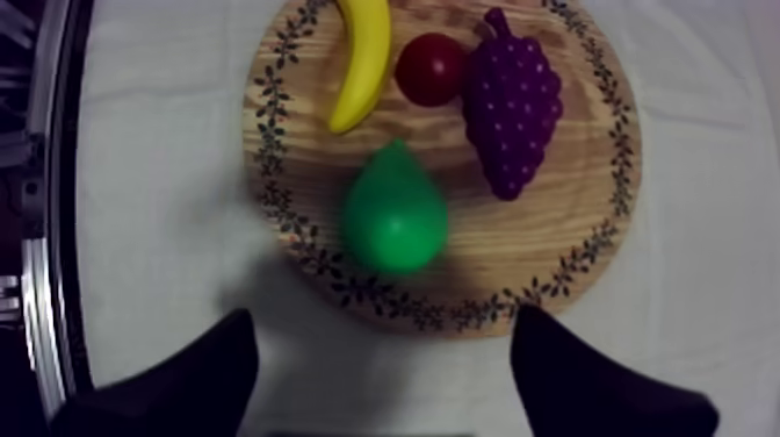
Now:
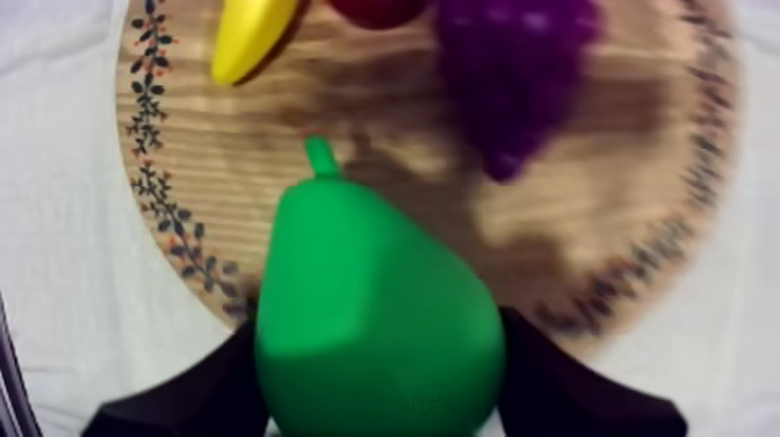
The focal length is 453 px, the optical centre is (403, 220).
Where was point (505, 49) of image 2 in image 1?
[515, 123]
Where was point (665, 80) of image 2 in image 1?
[596, 139]
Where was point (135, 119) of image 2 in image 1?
[261, 150]
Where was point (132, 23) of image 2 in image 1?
[255, 80]
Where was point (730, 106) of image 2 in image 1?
[633, 152]
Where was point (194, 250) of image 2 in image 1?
[310, 245]
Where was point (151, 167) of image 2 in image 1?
[275, 186]
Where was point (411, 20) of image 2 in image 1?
[448, 102]
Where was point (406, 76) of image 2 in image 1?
[447, 137]
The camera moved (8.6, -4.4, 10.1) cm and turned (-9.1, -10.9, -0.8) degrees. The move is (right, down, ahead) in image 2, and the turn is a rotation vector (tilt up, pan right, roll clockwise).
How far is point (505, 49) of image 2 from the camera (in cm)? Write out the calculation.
Match in image 1: (515, 123)
Lens distortion: too large to triangulate
Estimated depth ≈ 14.0 cm
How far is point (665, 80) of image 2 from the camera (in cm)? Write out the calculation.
Match in image 1: (596, 139)
Lens distortion: too large to triangulate
Estimated depth ≈ 17.3 cm
